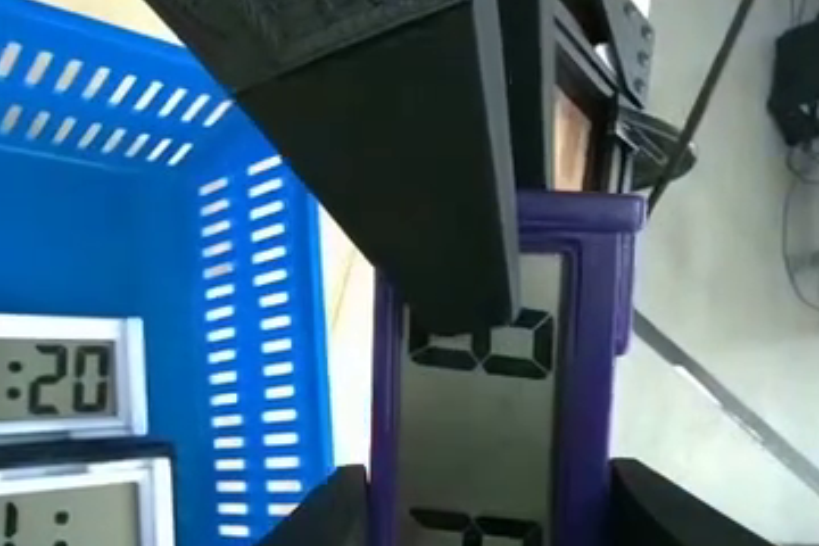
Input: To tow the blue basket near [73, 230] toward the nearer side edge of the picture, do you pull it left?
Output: Yes
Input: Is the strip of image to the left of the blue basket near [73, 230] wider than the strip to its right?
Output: No
